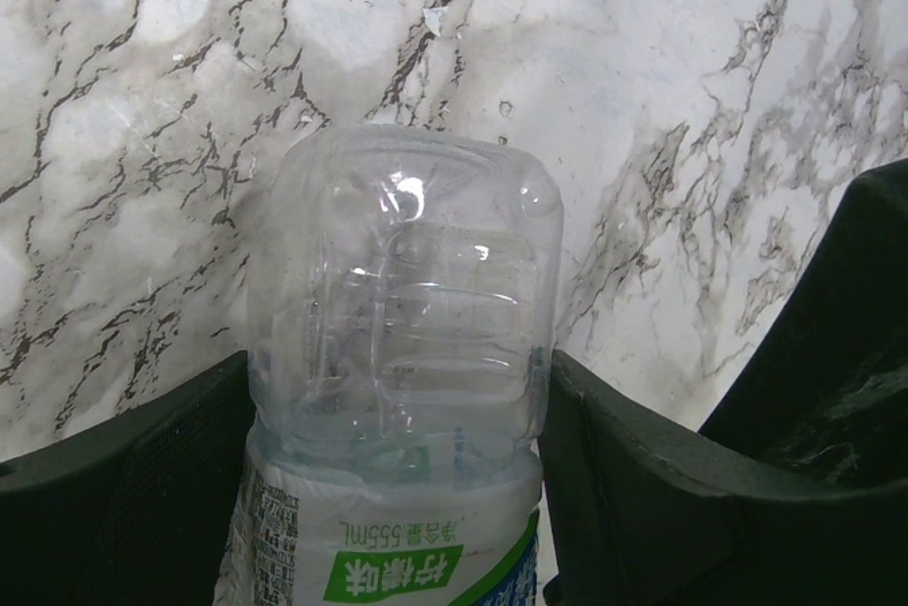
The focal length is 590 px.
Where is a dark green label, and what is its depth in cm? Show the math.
Pixel: (371, 575)
Edge pixels: (330, 578), (451, 572)
Size in pixels = √((451 − 330)² + (578 − 572)²) = 121 px
Physical size ≈ 2.2 cm
Depth = focal length × physical size ÷ size in pixels = 590 × 2.2 ÷ 121 = 10.7 cm
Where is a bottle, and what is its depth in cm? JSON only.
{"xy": [402, 265], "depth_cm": 12.1}
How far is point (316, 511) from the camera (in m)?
0.103
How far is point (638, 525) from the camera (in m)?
0.080
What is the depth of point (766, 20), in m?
0.285
